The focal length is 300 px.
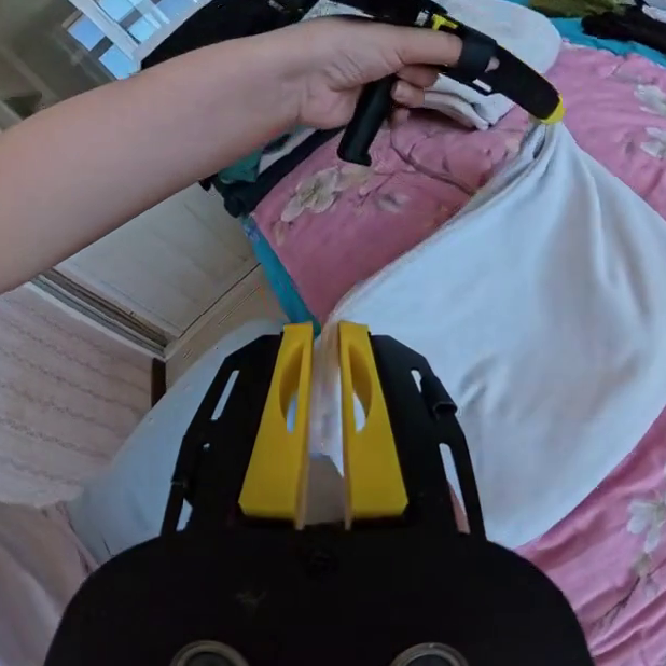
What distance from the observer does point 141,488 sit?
9.87 inches

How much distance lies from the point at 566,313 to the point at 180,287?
5.165 ft

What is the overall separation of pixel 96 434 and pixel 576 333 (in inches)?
57.70

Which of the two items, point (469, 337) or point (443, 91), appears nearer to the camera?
point (469, 337)

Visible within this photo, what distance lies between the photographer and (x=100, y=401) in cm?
108.4

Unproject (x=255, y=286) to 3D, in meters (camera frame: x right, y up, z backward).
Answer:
(-0.383, 0.232, -1.454)

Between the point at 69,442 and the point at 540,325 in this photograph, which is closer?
the point at 540,325

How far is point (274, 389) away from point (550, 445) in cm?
19.6

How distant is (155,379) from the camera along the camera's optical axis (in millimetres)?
1464

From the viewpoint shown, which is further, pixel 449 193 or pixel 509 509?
pixel 449 193

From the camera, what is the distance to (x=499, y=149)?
0.32 m

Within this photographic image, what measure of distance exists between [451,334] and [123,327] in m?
1.67

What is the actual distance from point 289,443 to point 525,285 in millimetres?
256

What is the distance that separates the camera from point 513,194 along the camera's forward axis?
26.0 cm

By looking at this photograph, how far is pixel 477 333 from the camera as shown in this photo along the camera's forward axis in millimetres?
238

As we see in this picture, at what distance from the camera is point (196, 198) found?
1.15m

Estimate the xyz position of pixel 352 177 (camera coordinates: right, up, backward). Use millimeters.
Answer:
(33, 245, -439)

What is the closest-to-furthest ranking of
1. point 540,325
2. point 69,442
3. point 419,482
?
point 419,482
point 540,325
point 69,442

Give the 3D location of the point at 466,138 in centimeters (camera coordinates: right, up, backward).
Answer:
(19.7, 28.1, -36.2)

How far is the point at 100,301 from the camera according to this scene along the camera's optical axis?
4.117 feet

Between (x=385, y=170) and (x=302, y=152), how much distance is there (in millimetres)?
241

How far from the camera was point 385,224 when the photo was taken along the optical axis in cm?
36.2

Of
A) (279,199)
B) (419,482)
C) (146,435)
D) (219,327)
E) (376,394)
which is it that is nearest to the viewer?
(419,482)
